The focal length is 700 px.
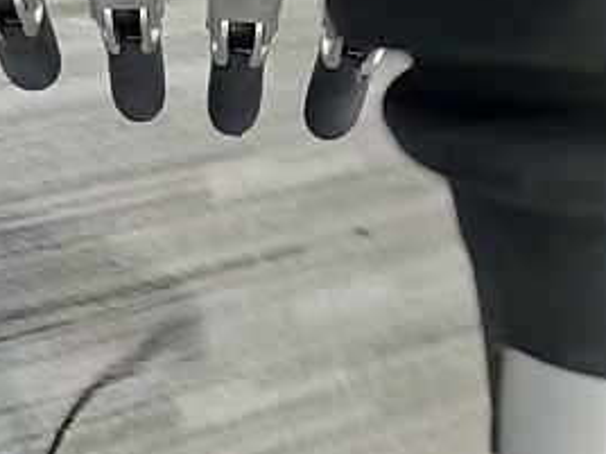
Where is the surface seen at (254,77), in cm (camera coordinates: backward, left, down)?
(-18.1, 1.3, -3.7)

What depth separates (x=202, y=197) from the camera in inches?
25.85

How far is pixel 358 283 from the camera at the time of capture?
694 millimetres

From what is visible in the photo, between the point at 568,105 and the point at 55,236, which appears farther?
the point at 55,236

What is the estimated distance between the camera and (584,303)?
0.070 meters

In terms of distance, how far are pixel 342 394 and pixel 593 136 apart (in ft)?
2.017

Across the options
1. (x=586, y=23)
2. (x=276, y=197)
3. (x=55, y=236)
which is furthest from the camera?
(x=276, y=197)

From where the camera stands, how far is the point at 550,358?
0.074 m

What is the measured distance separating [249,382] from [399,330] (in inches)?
6.29

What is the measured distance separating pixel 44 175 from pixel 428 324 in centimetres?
39.0

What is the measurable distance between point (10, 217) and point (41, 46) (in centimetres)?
47.4

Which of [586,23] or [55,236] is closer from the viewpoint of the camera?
[586,23]

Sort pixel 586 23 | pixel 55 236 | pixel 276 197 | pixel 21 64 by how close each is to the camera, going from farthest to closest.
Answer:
pixel 276 197 > pixel 55 236 > pixel 21 64 > pixel 586 23

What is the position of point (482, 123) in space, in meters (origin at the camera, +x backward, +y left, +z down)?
(-0.068, -0.016, -0.009)

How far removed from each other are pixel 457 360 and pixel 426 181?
18.2cm

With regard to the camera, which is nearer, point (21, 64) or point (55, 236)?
point (21, 64)

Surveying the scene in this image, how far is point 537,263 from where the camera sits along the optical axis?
71 mm

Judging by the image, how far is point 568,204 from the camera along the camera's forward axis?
6.6 centimetres

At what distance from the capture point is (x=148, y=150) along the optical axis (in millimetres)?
648

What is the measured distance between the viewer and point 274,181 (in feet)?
2.264

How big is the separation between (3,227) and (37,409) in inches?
6.28

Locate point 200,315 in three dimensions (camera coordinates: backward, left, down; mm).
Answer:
(-623, 92, 79)

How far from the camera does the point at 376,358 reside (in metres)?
0.679
